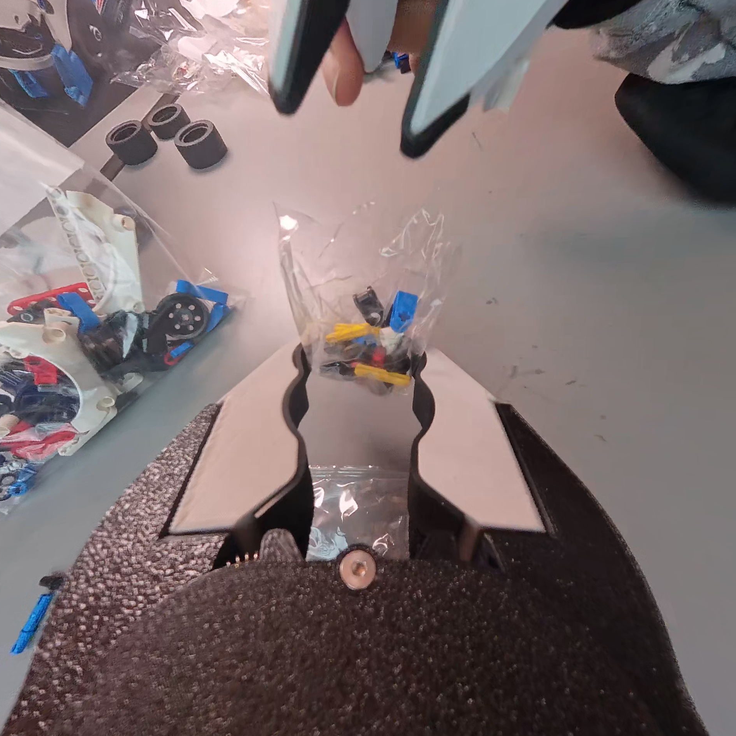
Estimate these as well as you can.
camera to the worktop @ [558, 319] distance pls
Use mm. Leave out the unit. 182
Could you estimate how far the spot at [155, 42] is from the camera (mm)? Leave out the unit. 403
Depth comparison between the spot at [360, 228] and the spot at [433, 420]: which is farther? spot at [360, 228]
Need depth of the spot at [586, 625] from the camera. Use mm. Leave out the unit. 49
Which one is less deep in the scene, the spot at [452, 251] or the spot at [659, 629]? spot at [659, 629]
